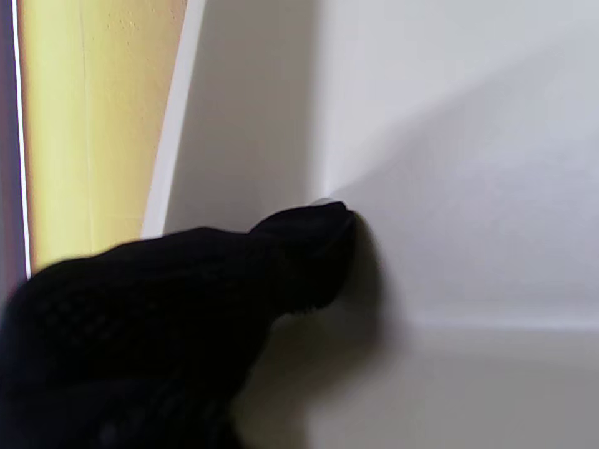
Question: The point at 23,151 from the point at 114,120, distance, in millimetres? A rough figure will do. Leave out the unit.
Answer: 93

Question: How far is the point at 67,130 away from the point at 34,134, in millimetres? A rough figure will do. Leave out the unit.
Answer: 31

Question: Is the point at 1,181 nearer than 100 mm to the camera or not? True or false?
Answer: false

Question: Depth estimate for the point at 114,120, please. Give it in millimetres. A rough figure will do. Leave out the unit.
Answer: 305

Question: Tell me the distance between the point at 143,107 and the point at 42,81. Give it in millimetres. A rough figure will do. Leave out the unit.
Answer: 97

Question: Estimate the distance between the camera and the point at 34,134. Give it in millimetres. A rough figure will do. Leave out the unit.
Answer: 293

